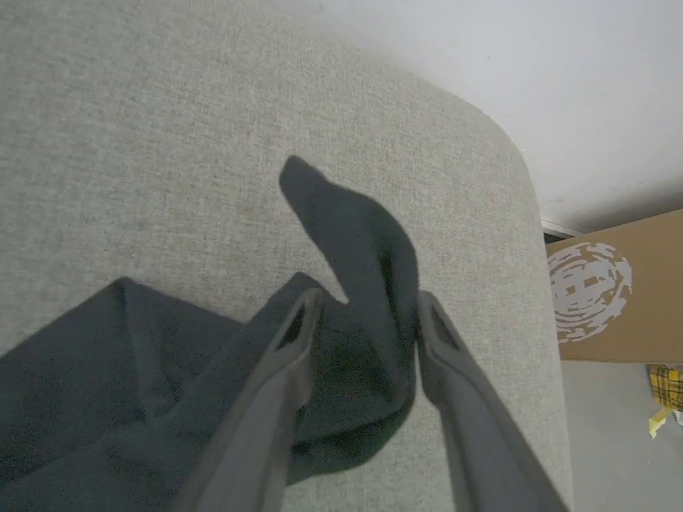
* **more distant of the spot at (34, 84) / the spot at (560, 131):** The spot at (560, 131).
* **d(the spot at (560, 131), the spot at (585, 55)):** 0.138 metres.
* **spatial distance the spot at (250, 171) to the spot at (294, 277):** 0.055 metres.
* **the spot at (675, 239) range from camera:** 0.488 metres.
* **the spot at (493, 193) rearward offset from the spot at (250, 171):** 0.091 metres.
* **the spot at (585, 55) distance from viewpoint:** 0.329 metres.
